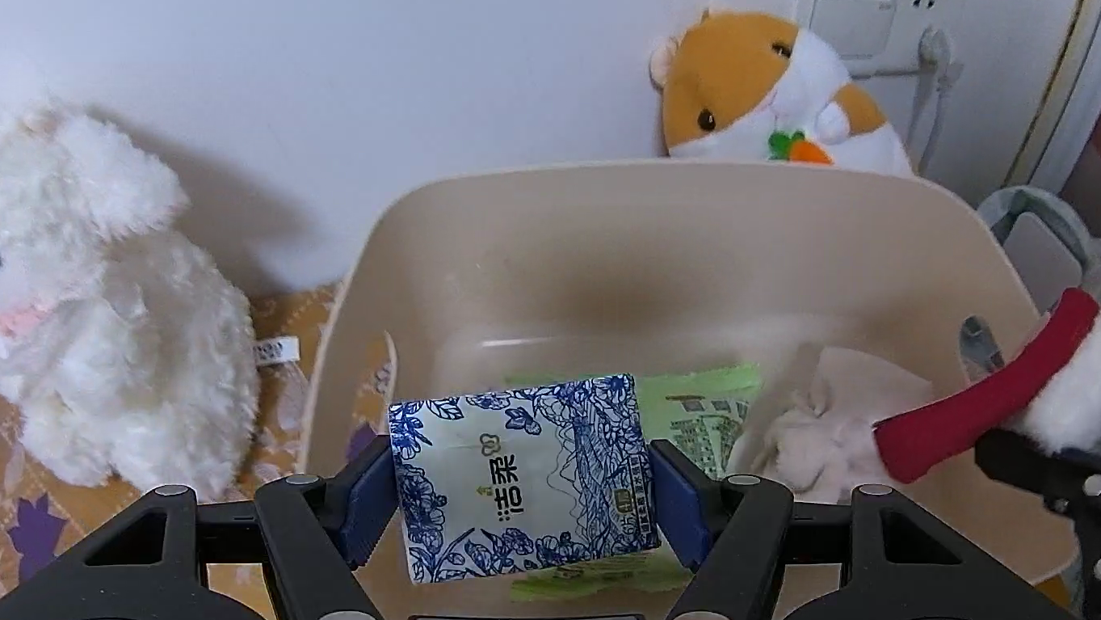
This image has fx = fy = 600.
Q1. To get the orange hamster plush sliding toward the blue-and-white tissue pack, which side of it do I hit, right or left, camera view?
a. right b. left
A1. a

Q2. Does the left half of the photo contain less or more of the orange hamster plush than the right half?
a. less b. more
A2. a

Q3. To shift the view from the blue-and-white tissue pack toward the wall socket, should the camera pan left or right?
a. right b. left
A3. a

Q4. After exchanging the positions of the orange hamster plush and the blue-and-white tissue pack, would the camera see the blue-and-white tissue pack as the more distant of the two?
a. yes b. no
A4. a

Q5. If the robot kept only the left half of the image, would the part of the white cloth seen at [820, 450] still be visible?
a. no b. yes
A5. a

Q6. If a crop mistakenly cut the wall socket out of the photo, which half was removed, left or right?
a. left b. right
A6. b

